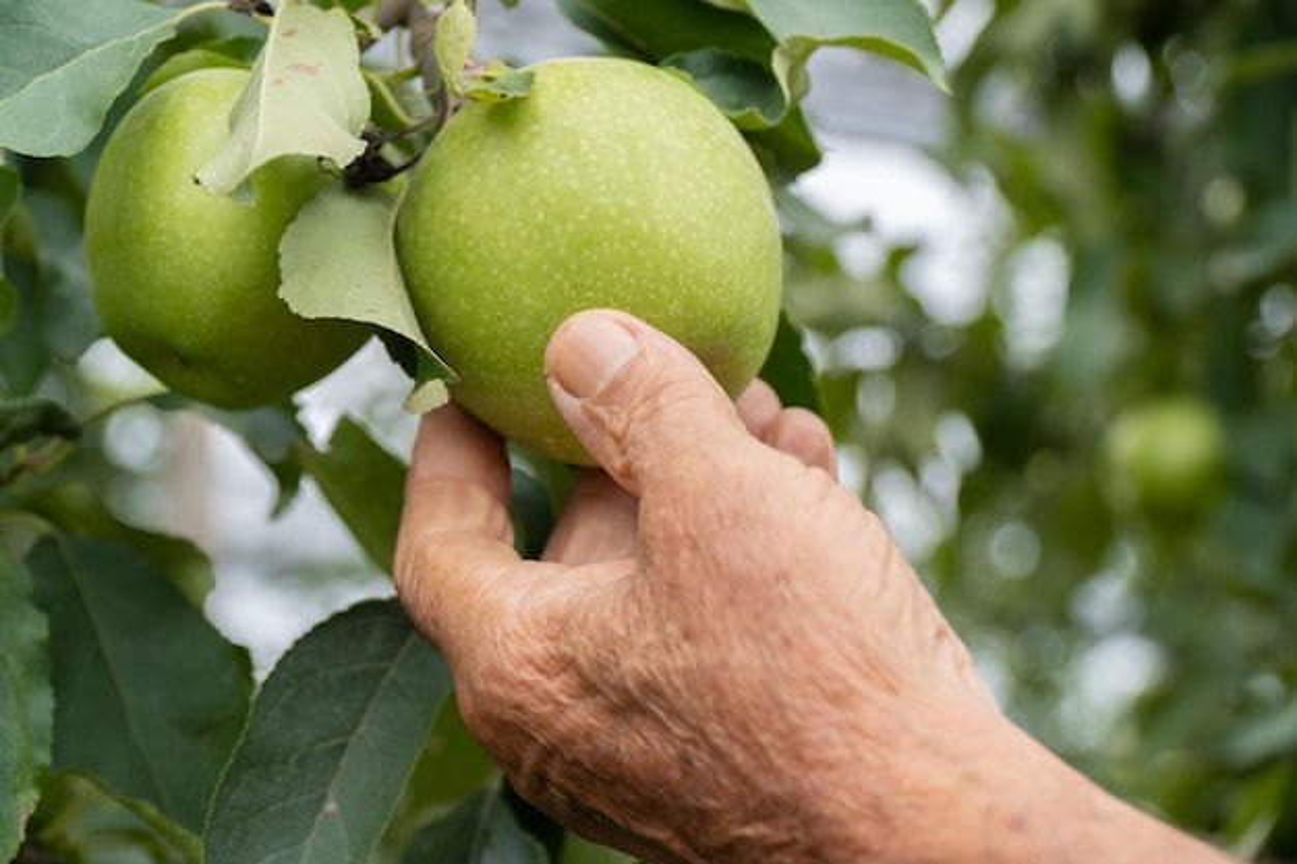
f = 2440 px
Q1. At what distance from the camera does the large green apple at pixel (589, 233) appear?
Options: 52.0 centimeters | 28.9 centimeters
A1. 52.0 centimeters

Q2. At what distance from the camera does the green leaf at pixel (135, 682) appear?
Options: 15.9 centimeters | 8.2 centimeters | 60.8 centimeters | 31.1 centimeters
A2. 60.8 centimeters

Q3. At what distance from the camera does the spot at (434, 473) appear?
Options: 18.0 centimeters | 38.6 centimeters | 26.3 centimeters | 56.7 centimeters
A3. 56.7 centimeters

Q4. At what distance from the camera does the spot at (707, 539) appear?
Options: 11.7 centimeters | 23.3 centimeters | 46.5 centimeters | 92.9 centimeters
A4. 46.5 centimeters

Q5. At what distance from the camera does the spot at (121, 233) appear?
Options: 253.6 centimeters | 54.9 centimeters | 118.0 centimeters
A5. 54.9 centimeters

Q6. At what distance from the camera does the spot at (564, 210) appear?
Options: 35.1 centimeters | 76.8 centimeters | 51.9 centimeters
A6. 51.9 centimeters

